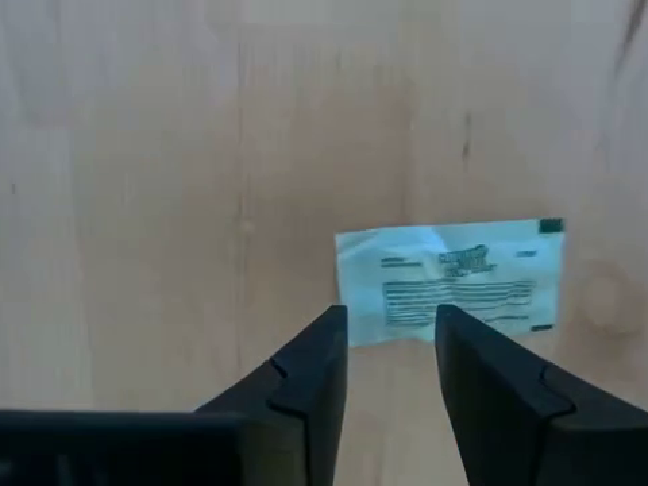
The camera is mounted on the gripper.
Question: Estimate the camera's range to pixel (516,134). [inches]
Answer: 4.7 inches.

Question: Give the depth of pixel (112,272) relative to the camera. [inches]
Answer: Roughly 5.3 inches.

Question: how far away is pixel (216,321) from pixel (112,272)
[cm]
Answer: Around 3.5 centimetres.

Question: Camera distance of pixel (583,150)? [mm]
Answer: 118 millimetres, roughly.

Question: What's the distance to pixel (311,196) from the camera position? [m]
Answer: Approximately 0.125 metres.

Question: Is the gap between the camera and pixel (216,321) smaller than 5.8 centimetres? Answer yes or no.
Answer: No.

